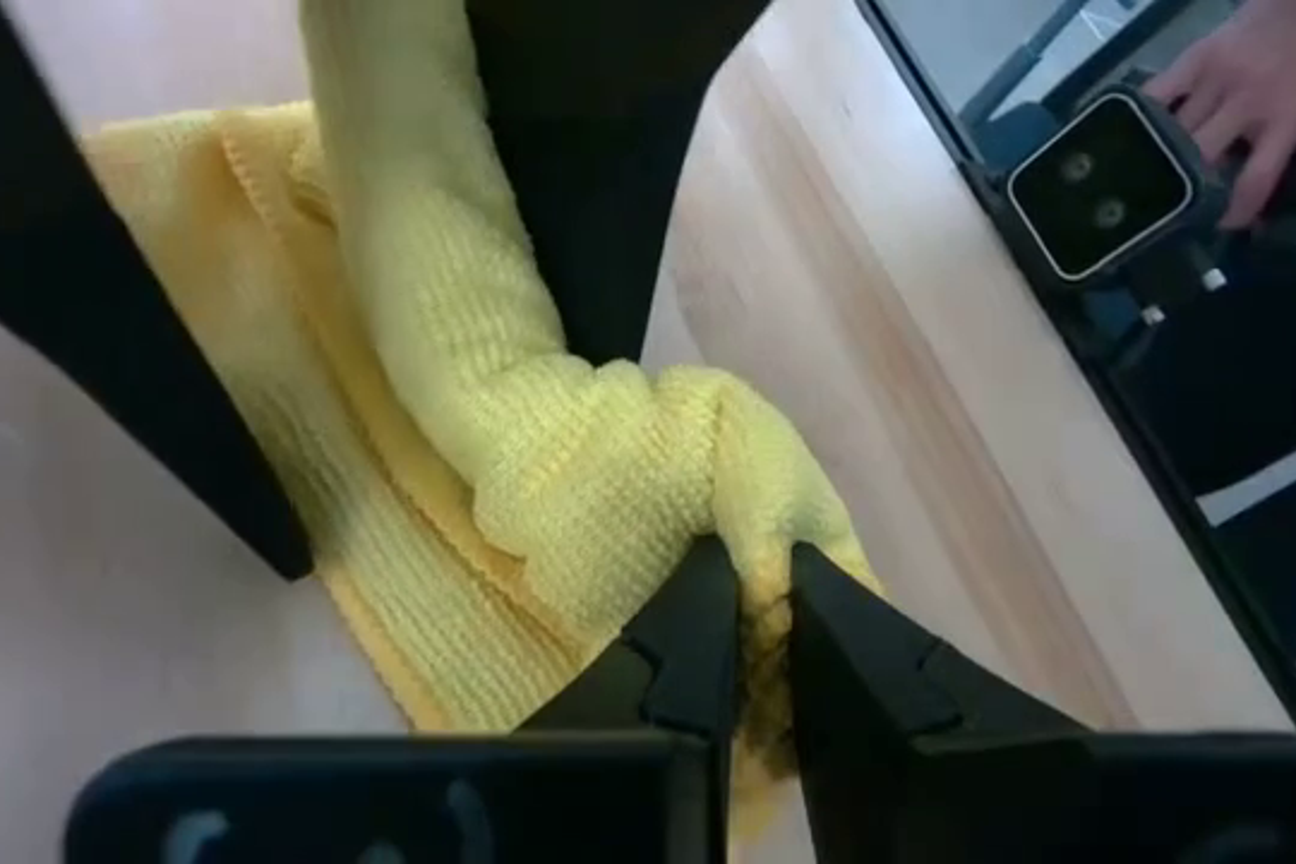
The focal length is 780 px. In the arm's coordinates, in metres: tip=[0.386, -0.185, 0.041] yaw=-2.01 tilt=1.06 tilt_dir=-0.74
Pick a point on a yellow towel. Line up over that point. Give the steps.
Yellow towel: at (606, 481)
Where the gripper would land: (755, 574)
Error right in the image ≈ -0.025 m
Error up in the image ≈ 0.006 m
Image right, in the arm's axes = (cos(yaw), sin(yaw)) = (cos(-2.01), sin(-2.01)) = (-0.425, -0.905)
Image up, in the arm's axes = (-sin(yaw), cos(yaw)) = (0.905, -0.425)
Move = error right * image right + error up * image up = -0.025 * (-0.425, -0.905) + 0.006 * (0.905, -0.425) = (0.016, 0.020) m
Target = tip + move = (0.386, -0.185) + (0.016, 0.020) = (0.402, -0.165) m
Distance to move = sqrt(0.016^2 + 0.020^2) = 0.026 m
Lined up before moving (within 0.02 m)? 0.026 >= 0.02, so no
